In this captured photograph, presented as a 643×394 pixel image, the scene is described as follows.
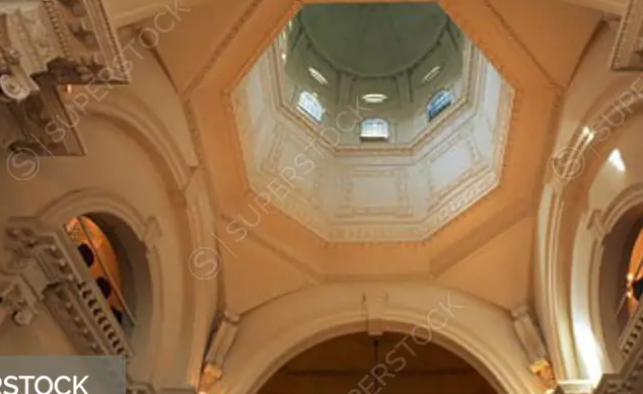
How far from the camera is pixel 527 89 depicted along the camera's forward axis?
1040cm

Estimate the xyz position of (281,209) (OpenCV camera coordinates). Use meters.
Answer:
(-0.84, 0.26, 12.91)

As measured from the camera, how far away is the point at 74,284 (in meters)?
7.36

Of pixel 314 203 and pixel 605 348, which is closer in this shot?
pixel 605 348

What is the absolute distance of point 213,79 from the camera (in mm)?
10755

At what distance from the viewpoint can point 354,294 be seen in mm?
13608

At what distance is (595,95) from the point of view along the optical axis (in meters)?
8.80

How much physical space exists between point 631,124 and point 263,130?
800 cm

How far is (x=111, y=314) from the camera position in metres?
8.33

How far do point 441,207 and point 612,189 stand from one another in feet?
16.6

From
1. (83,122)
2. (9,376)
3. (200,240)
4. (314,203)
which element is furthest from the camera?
(314,203)

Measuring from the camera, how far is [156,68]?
9.79 meters

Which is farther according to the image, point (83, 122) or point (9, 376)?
point (83, 122)

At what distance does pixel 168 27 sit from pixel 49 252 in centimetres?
388

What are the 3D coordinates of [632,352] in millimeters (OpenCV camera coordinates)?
(4078, 2050, 7508)

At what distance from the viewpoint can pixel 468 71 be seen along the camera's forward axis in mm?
14486

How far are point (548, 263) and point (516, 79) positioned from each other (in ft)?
11.8

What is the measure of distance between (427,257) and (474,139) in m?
3.00

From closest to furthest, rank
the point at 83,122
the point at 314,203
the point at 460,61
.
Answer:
the point at 83,122, the point at 314,203, the point at 460,61

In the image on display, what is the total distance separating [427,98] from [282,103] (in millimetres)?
4800

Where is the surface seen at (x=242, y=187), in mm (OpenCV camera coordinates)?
(-1599, -194, 12445)

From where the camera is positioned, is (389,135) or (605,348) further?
(389,135)

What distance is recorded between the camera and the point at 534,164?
11.3 metres
